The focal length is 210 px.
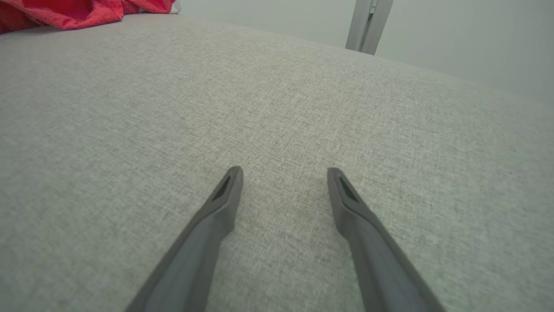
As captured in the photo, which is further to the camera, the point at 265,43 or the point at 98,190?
the point at 265,43

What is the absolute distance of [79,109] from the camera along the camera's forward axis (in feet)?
0.479

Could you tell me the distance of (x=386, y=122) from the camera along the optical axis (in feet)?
0.479

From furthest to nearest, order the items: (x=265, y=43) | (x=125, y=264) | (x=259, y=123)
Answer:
(x=265, y=43), (x=259, y=123), (x=125, y=264)

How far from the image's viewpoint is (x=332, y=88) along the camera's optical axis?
17.5cm

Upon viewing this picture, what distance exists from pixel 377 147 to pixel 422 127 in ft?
0.147

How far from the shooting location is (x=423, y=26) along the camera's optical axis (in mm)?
447

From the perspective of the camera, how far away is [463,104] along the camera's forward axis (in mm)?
173

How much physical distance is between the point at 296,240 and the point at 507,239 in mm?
97

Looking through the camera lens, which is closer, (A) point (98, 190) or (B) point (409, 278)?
(B) point (409, 278)

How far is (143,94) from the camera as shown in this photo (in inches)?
6.29

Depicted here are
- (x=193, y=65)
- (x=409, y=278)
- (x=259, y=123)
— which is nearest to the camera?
(x=409, y=278)

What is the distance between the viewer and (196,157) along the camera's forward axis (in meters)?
0.118

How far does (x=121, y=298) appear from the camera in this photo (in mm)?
75

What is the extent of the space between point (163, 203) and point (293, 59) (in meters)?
0.181

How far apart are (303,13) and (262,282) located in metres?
0.616

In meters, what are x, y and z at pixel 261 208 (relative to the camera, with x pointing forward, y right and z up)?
(0.098, -0.007, -0.024)

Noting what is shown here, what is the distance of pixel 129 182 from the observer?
0.352 ft

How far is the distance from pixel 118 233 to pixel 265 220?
0.211 feet

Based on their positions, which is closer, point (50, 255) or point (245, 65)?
point (50, 255)

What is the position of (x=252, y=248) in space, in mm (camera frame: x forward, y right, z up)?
(87, -10, -38)

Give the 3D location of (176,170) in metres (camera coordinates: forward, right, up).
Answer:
(0.112, -0.053, -0.008)

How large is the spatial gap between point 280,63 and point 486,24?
0.487m
